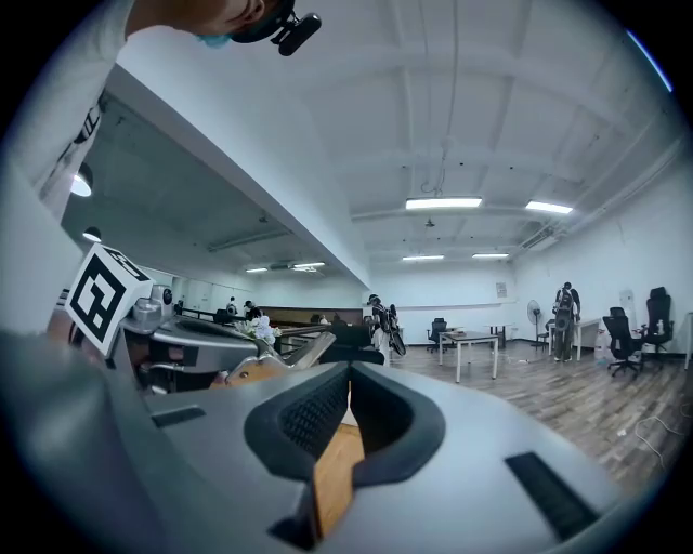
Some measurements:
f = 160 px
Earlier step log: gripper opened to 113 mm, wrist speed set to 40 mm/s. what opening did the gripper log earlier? 113 mm
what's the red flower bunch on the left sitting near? The flowers are white, not red; they're near grey equipment.
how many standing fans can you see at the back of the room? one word One
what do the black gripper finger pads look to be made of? They look like textured black rubber or soft plastic.
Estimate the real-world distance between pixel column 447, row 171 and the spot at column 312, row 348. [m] From pixel column 447, row 171 to the spot at column 312, row 348 it is 3.58 m.
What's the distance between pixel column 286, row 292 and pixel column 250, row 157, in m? The straight-line distance between pixel column 286, row 292 and pixel column 250, row 157 is 5.62 m.
